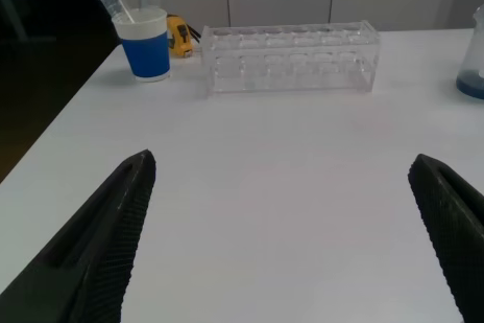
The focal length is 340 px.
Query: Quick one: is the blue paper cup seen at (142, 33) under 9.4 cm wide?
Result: Yes.
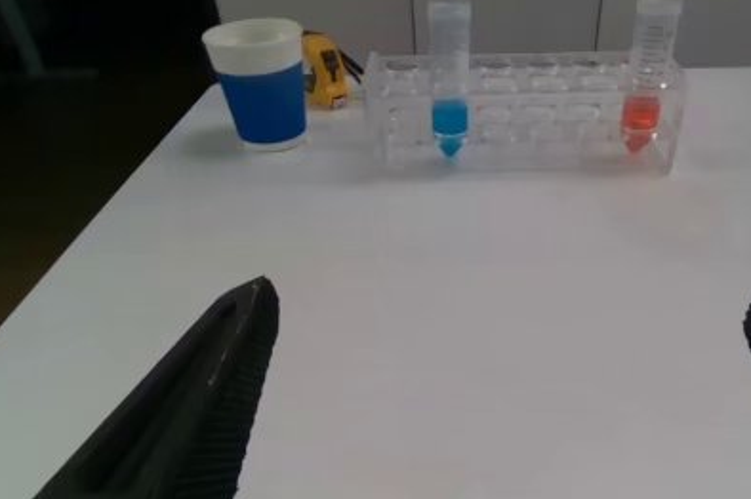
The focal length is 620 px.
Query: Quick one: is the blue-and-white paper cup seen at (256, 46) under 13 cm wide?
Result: Yes.
